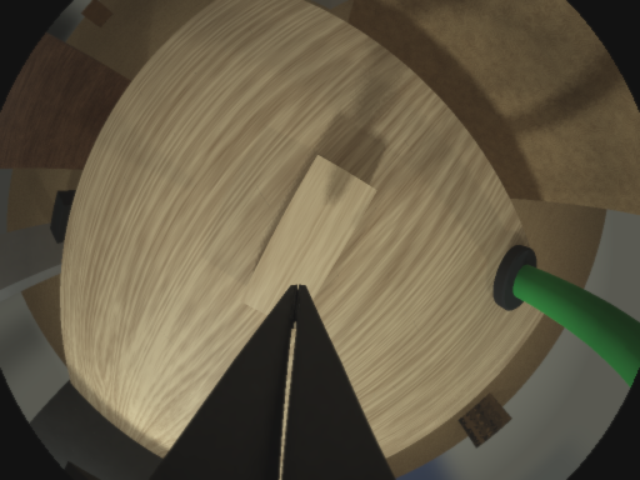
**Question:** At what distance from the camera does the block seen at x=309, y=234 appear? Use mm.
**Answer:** 150

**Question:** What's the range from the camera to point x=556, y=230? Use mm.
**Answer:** 1267

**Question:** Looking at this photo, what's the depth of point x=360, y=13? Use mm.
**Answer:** 326

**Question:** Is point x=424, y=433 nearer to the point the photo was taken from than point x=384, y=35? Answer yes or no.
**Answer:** yes

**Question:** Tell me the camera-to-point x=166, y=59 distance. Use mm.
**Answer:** 130

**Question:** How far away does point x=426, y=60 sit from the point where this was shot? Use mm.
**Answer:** 359

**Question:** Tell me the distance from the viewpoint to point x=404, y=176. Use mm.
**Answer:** 175

